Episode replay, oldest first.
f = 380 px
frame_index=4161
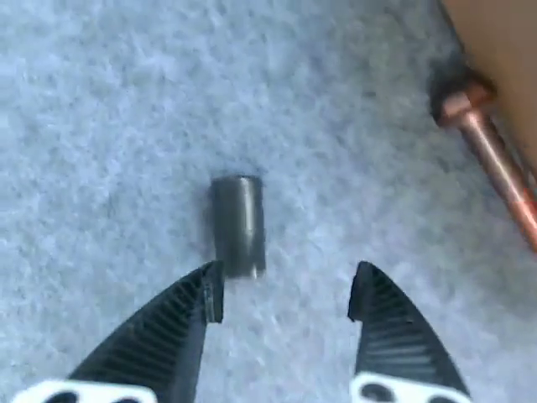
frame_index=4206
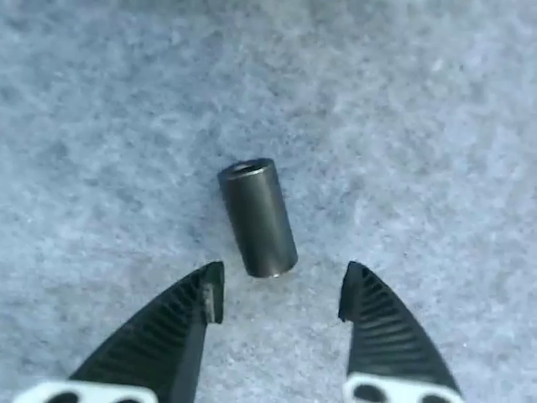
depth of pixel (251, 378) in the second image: 6.0 in
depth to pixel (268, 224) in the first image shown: 6.0 in
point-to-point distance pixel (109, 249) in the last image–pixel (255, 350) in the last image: 2.6 in
